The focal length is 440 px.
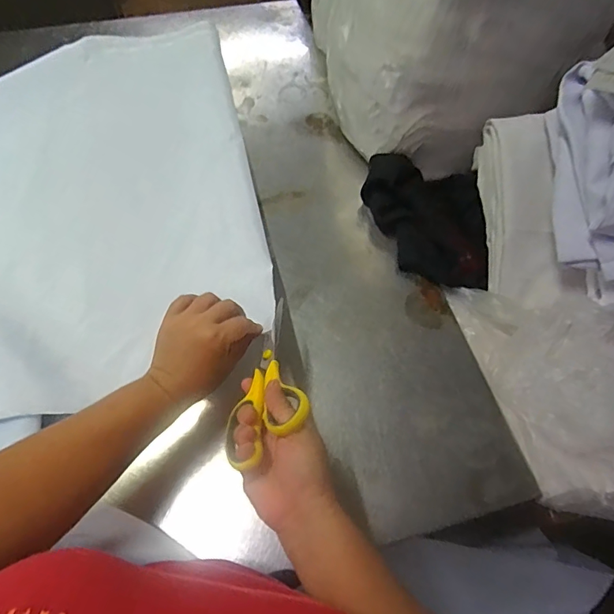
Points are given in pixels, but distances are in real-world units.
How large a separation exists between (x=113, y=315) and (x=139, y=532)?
26.4cm

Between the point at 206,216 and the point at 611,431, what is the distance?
0.567 metres

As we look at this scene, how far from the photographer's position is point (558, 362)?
0.517 metres

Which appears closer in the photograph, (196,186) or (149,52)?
(196,186)

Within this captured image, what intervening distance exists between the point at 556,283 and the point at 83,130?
2.404 ft

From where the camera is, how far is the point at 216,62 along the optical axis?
2.699ft

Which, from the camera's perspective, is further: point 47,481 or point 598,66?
point 598,66

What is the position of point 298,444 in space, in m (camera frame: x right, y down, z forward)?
(-0.007, 0.108, 0.347)

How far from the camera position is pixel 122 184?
2.206 ft

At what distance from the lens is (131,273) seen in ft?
1.988

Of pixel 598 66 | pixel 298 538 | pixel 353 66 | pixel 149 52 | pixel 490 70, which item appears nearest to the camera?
pixel 298 538

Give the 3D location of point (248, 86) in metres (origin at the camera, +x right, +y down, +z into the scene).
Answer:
(-0.108, -0.407, 0.812)

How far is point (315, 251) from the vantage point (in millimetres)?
641

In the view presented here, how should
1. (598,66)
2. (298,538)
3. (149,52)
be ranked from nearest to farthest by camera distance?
(298,538)
(598,66)
(149,52)

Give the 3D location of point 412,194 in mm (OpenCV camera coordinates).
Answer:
(156, -166, 653)

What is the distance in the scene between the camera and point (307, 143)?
0.749 metres

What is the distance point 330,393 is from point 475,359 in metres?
0.188

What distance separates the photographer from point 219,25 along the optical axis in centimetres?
89.9

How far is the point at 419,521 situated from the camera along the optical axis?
1.522 feet

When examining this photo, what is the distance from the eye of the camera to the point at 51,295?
0.571 m

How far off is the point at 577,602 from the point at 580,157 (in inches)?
38.44

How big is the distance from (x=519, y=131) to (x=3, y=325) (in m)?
0.709
